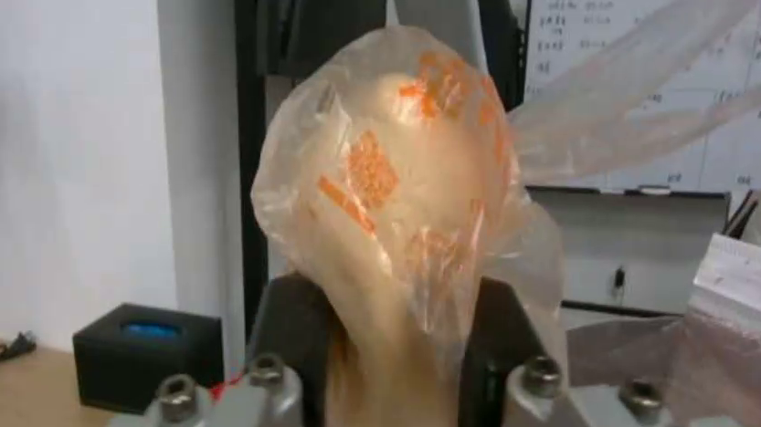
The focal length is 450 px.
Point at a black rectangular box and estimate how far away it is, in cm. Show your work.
Location: (136, 346)
Endpoints: (75, 360), (222, 354)
Apparent span = sqrt((222 - 75)^2 + (360 - 354)^2) = 147 px
Actual span: about 23.2 cm
Depth = focal length * actual span / apparent span = 450 * 23.2 / 147 = 71.0 cm
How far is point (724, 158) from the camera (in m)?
2.309
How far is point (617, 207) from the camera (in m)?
2.559
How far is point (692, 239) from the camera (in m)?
2.515
